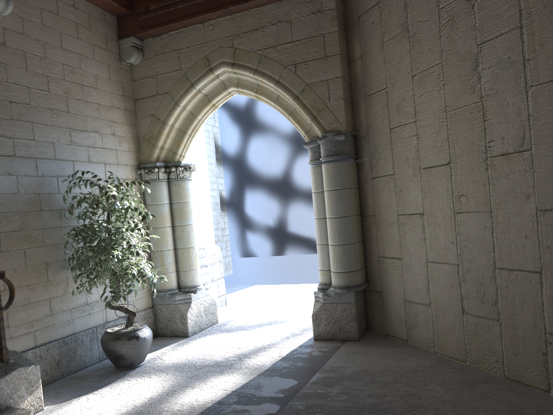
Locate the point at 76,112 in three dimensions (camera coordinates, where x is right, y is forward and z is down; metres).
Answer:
(-1.70, 4.08, -1.00)

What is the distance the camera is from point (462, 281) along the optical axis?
3197 mm

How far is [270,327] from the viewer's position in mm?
4799

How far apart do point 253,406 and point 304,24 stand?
305 centimetres

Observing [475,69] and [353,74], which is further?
[353,74]

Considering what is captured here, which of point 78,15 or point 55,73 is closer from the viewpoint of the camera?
point 55,73

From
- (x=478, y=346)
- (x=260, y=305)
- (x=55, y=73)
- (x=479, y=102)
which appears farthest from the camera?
(x=260, y=305)

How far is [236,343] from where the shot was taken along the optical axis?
4287mm

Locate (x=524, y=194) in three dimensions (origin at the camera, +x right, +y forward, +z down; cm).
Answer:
(139, 268, -20)

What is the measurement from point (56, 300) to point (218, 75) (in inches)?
95.3

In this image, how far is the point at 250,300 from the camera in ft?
20.9

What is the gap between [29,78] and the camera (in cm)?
367

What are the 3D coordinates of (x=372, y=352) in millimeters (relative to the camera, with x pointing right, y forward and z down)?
(743, 3686, 945)

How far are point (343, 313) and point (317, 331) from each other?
294 millimetres

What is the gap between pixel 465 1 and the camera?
2944 millimetres

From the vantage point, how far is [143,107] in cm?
474

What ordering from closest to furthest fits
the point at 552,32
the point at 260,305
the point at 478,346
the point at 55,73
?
1. the point at 552,32
2. the point at 478,346
3. the point at 55,73
4. the point at 260,305

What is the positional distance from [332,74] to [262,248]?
7.38m

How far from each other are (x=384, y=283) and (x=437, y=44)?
1.89m

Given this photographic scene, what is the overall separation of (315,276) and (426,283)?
7.14m

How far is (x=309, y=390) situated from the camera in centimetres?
302

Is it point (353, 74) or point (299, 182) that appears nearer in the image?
point (353, 74)

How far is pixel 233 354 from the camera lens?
3.98m
